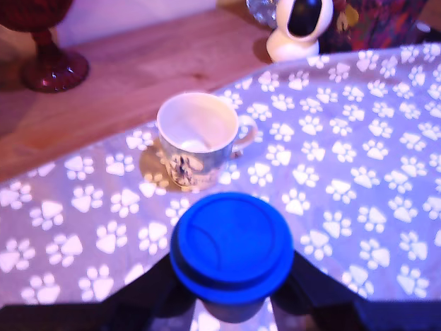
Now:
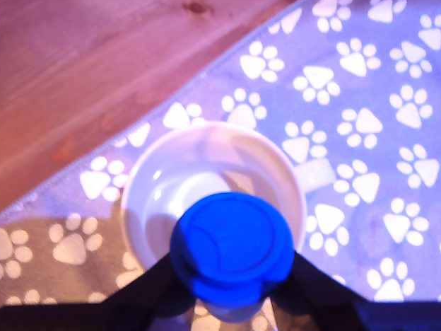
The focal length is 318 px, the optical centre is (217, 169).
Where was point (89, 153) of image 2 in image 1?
[133, 128]
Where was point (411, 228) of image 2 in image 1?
[309, 179]
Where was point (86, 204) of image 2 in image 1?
[127, 150]
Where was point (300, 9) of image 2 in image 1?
[251, 79]
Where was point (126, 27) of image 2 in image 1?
[160, 80]
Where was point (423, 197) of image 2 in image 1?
[316, 165]
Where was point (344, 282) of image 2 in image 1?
[269, 199]
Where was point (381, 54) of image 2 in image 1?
[294, 102]
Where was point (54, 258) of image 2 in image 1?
[106, 173]
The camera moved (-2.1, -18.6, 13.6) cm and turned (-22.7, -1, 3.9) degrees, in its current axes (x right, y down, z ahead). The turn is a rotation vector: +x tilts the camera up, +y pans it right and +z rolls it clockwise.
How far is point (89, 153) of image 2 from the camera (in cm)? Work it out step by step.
Same point in image 1: (133, 128)
Lens distortion: small
With the camera's turn undone = (133, 128) rotated by (22.7, 1, -3.9) degrees = (120, -7)
Parallax in y = -7 - 153 = -160 px
Pixels from centre = -7 - 169 = -176 px
Depth = (focal length * move down - pixels from centre * move ahead) / parallax = (318 * (-18.6) - (-176) * 13.6) / (-160) = (-5914.8 - (-2393.6)) / (-160) = -3521.2 / (-160) = 22.0 cm
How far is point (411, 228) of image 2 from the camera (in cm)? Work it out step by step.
Same point in image 1: (309, 179)
Lens distortion: small
With the camera's turn undone = (309, 179) rotated by (22.7, 1, -3.9) degrees = (318, 40)
Parallax in y = 40 - 228 = -188 px
Pixels from centre = 40 - 169 = -129 px
Depth = (focal length * move down - pixels from centre * move ahead) / parallax = (318 * (-18.6) - (-129) * 13.6) / (-188) = (-5914.8 - (-1754.4)) / (-188) = -4160.4 / (-188) = 22.1 cm
